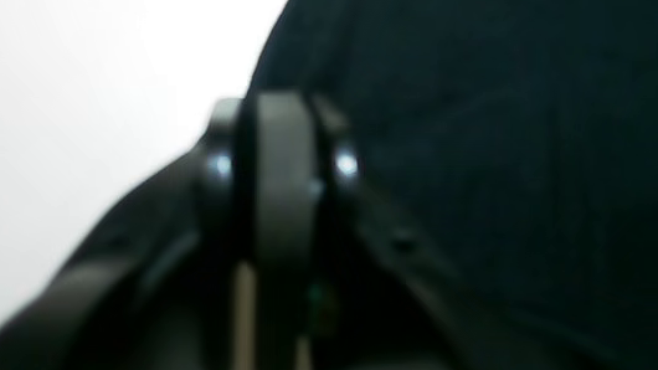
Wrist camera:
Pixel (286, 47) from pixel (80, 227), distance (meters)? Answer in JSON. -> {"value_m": 0.080}
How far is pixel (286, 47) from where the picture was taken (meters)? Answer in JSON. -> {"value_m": 0.204}
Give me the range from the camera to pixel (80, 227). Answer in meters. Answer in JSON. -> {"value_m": 0.179}
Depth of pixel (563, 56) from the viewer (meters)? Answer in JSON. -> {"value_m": 0.212}
